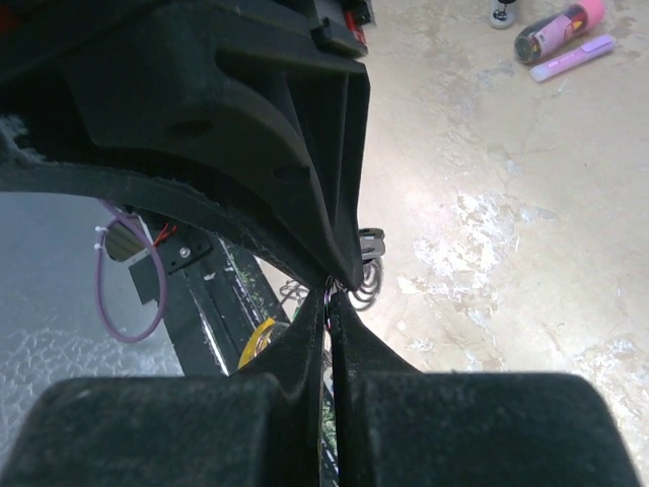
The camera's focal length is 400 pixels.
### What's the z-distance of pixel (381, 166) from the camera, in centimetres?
Around 55.4 centimetres

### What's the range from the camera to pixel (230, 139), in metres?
Around 0.075 metres

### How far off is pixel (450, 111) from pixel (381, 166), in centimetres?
Around 13.4 centimetres

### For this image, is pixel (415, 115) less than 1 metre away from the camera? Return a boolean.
True

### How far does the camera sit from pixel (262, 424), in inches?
Around 1.5 inches

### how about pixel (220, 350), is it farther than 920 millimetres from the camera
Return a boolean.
False

